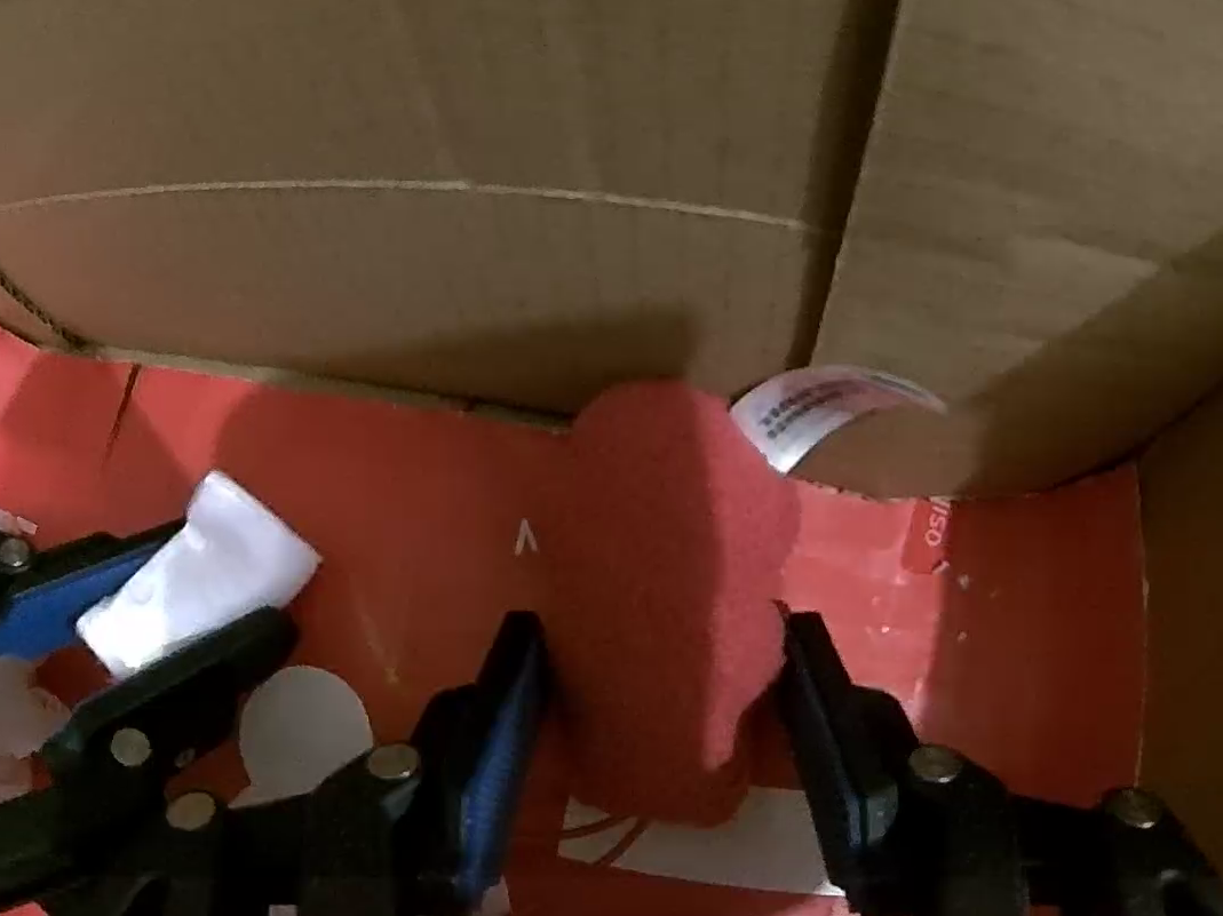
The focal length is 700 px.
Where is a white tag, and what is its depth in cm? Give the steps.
Location: (831, 411)
Edges: (747, 439), (901, 378)
Apparent size = sqrt((901 - 747)^2 + (439 - 378)^2) = 166 px
Real size ≈ 2.6 cm
Distance = focal length * real size / apparent size = 700 * 2.6 / 166 = 11.0 cm
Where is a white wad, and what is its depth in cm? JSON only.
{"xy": [201, 582], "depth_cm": 11.0}
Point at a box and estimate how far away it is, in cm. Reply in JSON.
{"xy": [476, 39], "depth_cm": 5.9}
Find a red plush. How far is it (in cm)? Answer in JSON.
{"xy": [670, 576], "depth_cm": 9.8}
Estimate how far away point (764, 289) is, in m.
0.089
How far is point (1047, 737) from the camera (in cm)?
10.6
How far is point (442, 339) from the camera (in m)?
0.119
